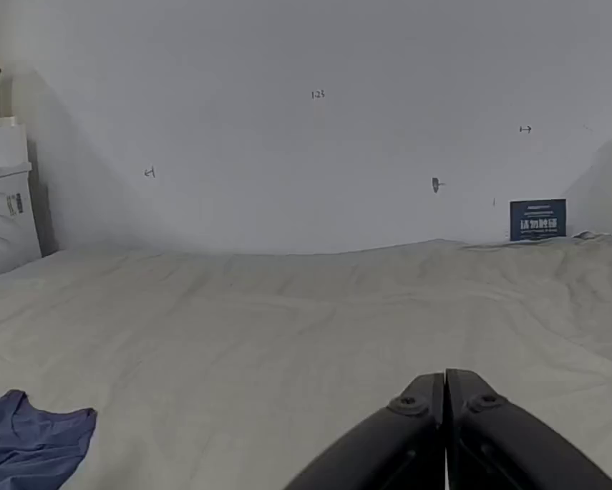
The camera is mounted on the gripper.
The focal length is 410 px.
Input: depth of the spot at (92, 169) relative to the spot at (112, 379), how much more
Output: 85.9 centimeters.
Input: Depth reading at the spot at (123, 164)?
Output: 142.7 centimeters.
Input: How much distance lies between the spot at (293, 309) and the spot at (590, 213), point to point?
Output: 91.2 centimeters.
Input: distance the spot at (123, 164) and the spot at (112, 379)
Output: 100.2 centimeters.
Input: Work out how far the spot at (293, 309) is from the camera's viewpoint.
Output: 82.6 centimeters.
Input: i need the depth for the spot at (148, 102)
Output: 133.1 centimeters.
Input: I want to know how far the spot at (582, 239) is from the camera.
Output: 93.7 centimeters.
